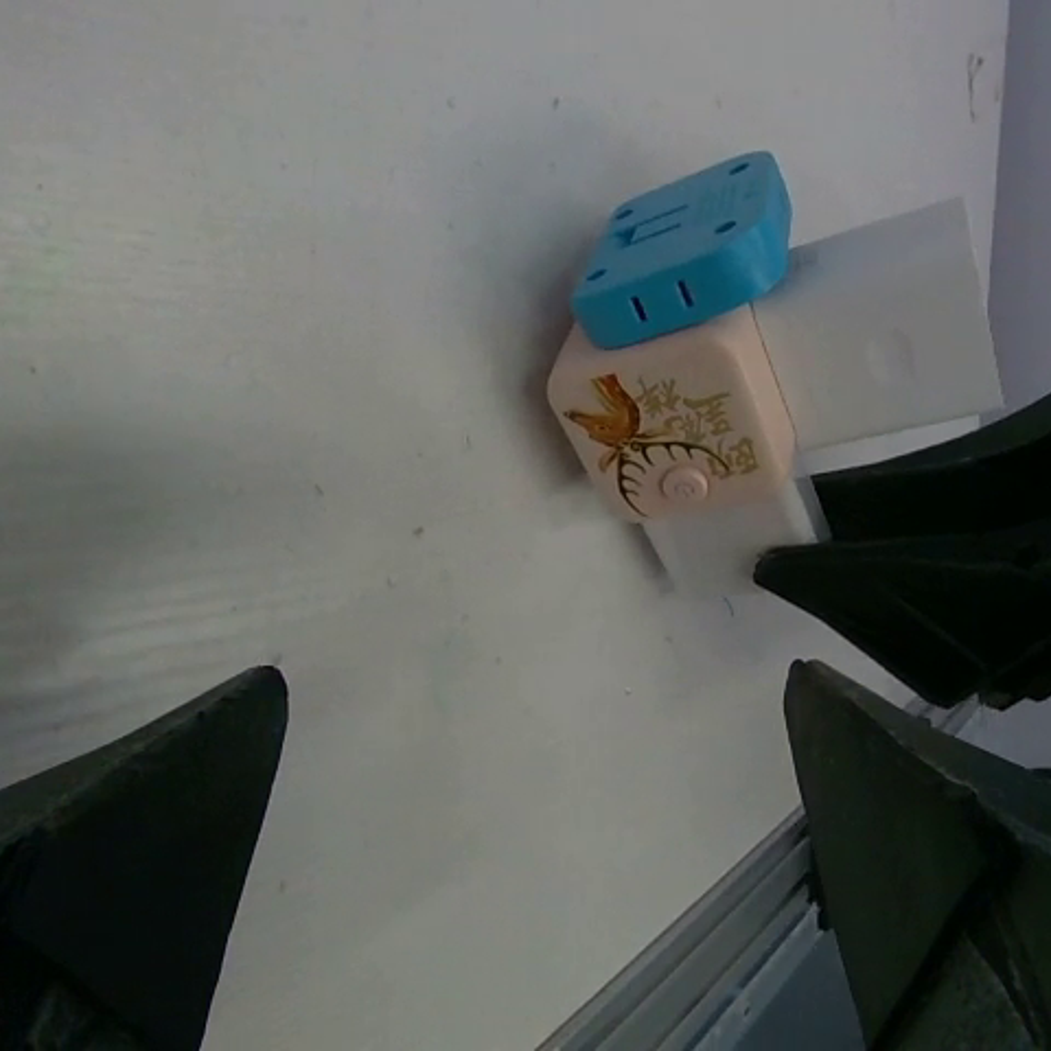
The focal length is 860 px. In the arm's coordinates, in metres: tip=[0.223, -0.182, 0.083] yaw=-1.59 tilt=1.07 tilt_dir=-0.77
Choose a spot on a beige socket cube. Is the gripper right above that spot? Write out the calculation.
Beige socket cube: pixel (679, 428)
Where the gripper would land: (279, 607)
Offset right in the image: about 0.090 m
Offset up in the image: about 0.041 m
Image right, in the arm's axes = (cos(yaw), sin(yaw)) = (cos(-1.59), sin(-1.59)) = (-0.019, -1.000)
Image up, in the arm's axes = (-sin(yaw), cos(yaw)) = (1.000, -0.019)
Move = offset right * image right + offset up * image up = 0.090 * (-0.019, -1.000) + 0.041 * (1.000, -0.019) = (0.039, -0.091) m
Goal = tip + move = (0.223, -0.182) + (0.039, -0.091) = (0.262, -0.273) m
Length of the move = sqrt(0.039^2 + (-0.091)^2) = 0.099 m
Lined up (within 0.02 m)? 0.099 >= 0.02, so no
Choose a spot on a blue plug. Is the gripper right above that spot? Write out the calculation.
Blue plug: pixel (688, 250)
Where the gripper would land: (279, 607)
Offset right in the image: about 0.074 m
Offset up in the image: about 0.083 m
Image right, in the arm's axes = (cos(yaw), sin(yaw)) = (cos(-1.59), sin(-1.59)) = (-0.019, -1.000)
Image up, in the arm's axes = (-sin(yaw), cos(yaw)) = (1.000, -0.019)
Move = offset right * image right + offset up * image up = 0.074 * (-0.019, -1.000) + 0.083 * (1.000, -0.019) = (0.082, -0.076) m
Goal = tip + move = (0.223, -0.182) + (0.082, -0.076) = (0.305, -0.258) m
Length of the move = sqrt(0.082^2 + (-0.076)^2) = 0.112 m
Lined up (within 0.02 m)? 0.112 >= 0.02, so no
